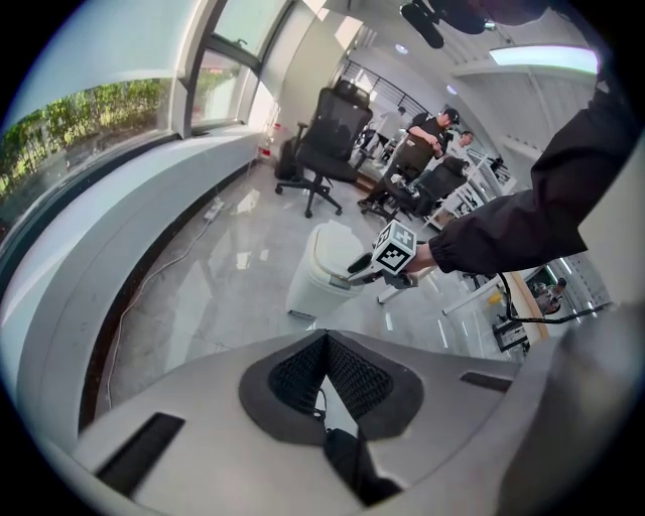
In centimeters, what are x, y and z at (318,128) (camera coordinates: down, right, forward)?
(-110.9, -4.0, 109.0)

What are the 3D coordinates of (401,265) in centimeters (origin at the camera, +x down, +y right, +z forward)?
(1.9, 16.0, 29.3)

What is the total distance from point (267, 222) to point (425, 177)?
176.7 cm

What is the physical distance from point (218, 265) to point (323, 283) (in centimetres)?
59.0

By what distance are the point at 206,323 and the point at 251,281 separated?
281 mm

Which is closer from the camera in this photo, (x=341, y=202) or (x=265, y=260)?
(x=265, y=260)

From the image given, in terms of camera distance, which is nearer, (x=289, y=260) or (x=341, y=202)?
(x=289, y=260)

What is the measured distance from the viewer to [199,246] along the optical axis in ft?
2.236

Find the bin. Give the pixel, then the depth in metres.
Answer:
[328,267], 0.427 metres

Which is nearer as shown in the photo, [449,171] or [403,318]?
[403,318]

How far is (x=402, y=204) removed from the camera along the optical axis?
136.8 cm

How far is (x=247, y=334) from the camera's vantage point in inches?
22.03

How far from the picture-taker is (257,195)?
45.29 inches

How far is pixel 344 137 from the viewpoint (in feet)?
3.780

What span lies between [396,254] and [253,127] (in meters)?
1.870

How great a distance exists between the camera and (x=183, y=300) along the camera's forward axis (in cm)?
50.7

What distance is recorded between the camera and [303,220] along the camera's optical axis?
1.191 meters

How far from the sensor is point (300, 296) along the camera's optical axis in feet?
1.689
